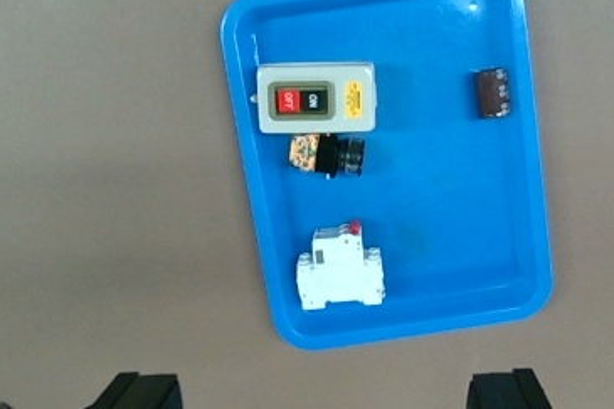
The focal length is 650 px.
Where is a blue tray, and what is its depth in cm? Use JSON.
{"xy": [449, 191], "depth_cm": 61.4}
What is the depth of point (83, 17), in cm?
57.8
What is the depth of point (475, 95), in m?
0.596
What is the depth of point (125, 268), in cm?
62.3
